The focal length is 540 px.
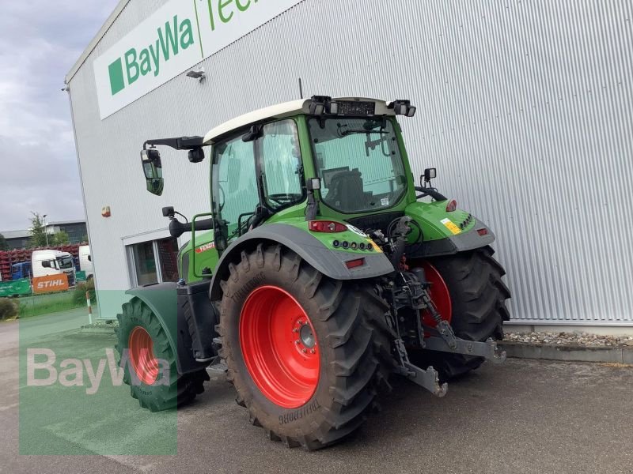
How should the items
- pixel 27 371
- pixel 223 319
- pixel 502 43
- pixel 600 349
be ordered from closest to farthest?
pixel 223 319, pixel 600 349, pixel 502 43, pixel 27 371

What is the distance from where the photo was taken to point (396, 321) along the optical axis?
4.09 meters

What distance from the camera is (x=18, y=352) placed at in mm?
10664

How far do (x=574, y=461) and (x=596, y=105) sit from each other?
12.4 ft

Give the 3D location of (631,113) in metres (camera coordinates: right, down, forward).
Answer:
(3.08, -1.21, 5.31)

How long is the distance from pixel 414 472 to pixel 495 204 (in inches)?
151

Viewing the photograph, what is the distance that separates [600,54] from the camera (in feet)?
17.8

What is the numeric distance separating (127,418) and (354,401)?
9.08ft

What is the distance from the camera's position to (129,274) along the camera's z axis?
42.6 ft

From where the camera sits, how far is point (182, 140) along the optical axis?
16.7 feet

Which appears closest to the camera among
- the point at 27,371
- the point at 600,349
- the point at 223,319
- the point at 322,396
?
the point at 322,396

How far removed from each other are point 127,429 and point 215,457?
4.38 ft

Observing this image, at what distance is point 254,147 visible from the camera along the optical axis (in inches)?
178

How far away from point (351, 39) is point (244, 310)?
4808 millimetres

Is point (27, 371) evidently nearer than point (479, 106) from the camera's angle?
No

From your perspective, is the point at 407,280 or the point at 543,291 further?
the point at 543,291

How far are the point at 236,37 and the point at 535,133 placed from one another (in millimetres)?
5462

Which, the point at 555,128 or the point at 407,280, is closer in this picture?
the point at 407,280

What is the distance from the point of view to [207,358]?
488cm

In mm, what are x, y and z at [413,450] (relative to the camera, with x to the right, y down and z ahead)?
(646, 1426, 3611)

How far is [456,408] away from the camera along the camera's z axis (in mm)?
4293

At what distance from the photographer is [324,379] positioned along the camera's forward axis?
3.56 m

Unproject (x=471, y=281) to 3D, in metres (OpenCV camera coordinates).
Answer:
(1.30, 0.37, 4.54)
